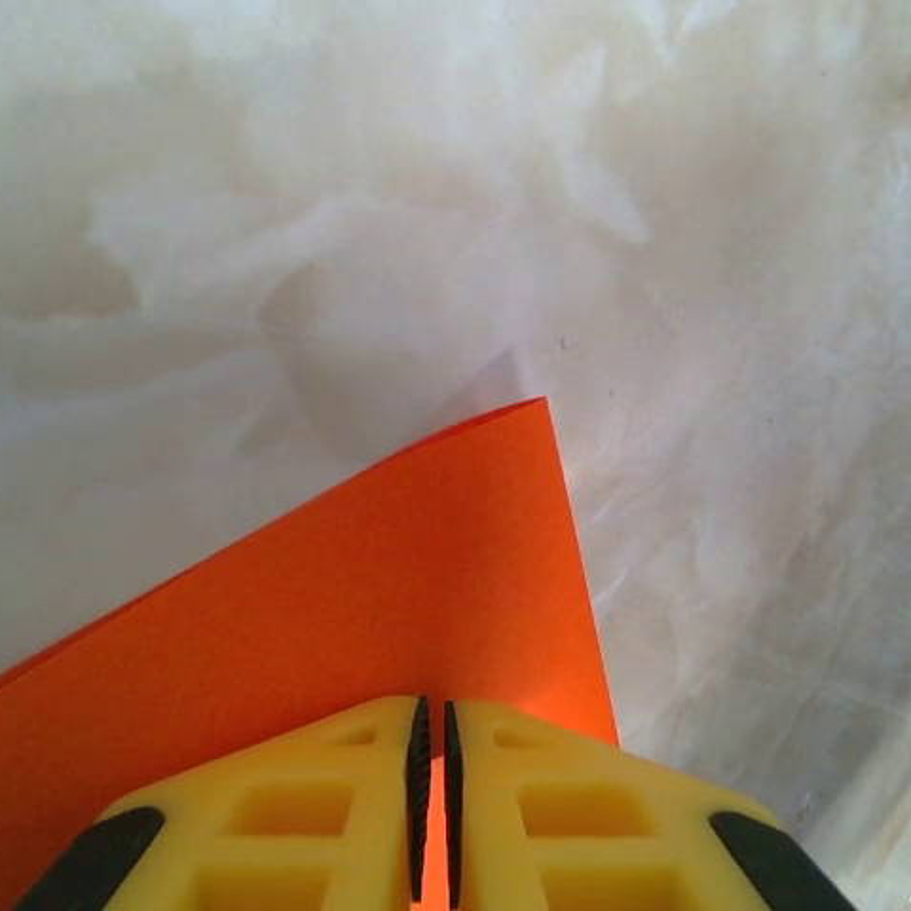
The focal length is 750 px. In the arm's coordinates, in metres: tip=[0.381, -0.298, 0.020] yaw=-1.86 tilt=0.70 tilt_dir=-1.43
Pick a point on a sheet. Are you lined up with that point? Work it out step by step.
Sheet: at (310, 608)
Where the gripper would land if lowered straight down: (431, 731)
Gap right in the image: about -0.016 m
Gap up in the image: about 0.020 m
Image right, in the arm's axes = (cos(yaw), sin(yaw)) = (cos(-1.86), sin(-1.86)) = (-0.285, -0.958)
Image up, in the arm's axes = (-sin(yaw), cos(yaw)) = (0.958, -0.285)
Move = gap right * image right + gap up * image up = -0.016 * (-0.285, -0.958) + 0.020 * (0.958, -0.285) = (0.024, 0.010) m
Target = tip + move = (0.381, -0.298) + (0.024, 0.010) = (0.405, -0.288) m
Distance to move = sqrt(0.024^2 + 0.010^2) = 0.026 m
Lined up (within 0.02 m)? 0.026 >= 0.02, so no
